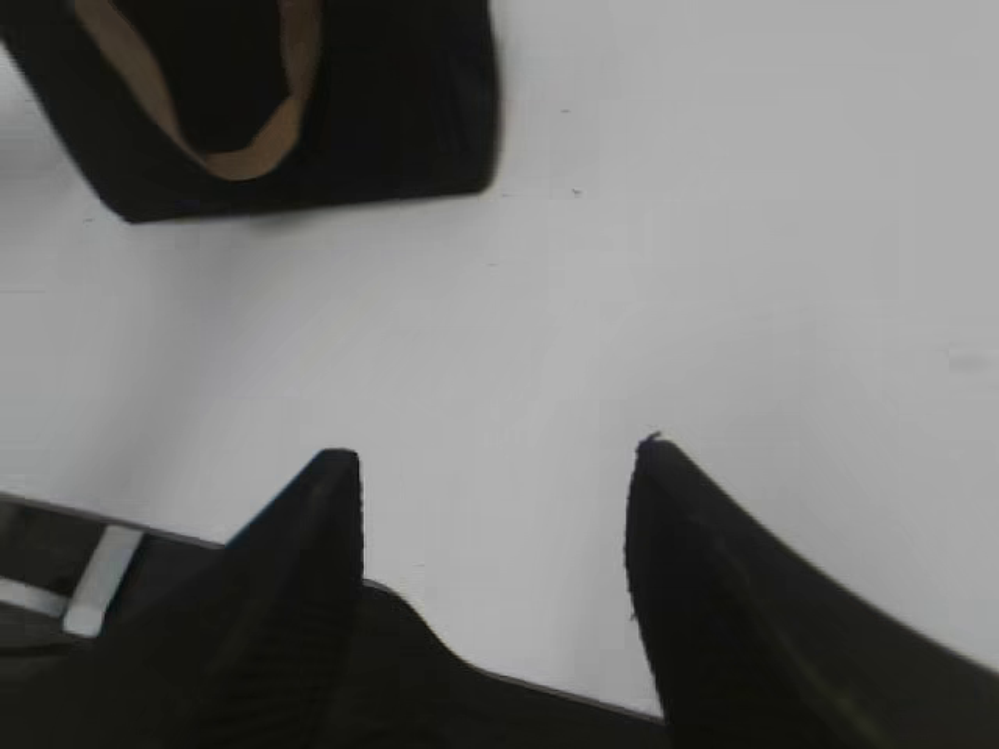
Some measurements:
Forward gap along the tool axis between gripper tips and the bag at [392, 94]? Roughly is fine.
33 cm in the pointing direction.
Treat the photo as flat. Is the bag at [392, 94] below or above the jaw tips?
In the photo, the bag at [392, 94] is above the jaw tips.
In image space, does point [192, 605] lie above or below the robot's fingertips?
In the picture, point [192, 605] is below the robot's fingertips.
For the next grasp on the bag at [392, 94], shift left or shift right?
Confirmed: left.
